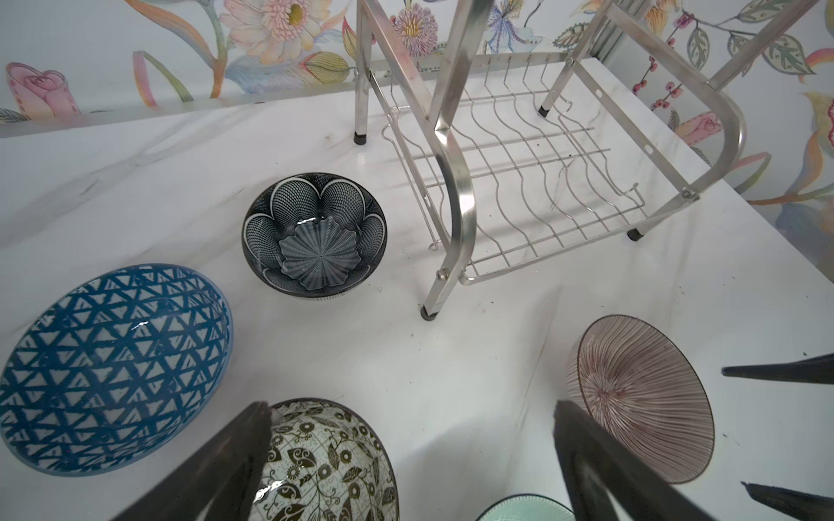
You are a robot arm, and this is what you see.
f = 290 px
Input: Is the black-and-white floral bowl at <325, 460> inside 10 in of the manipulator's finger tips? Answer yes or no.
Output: Yes.
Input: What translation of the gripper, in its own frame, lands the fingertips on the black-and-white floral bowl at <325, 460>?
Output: 2.4 in to the left / 5.2 in down / 2.6 in forward.
